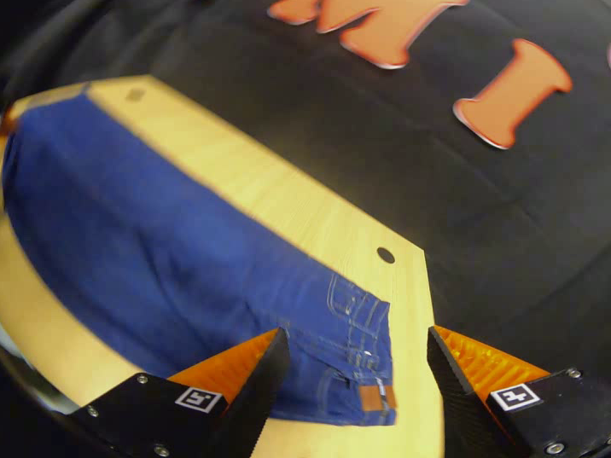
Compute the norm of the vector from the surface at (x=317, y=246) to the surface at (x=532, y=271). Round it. about 0.64 metres
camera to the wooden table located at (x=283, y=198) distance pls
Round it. about 0.59 metres
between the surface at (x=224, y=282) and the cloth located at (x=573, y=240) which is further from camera the cloth located at (x=573, y=240)
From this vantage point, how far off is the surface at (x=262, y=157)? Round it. about 0.67 metres
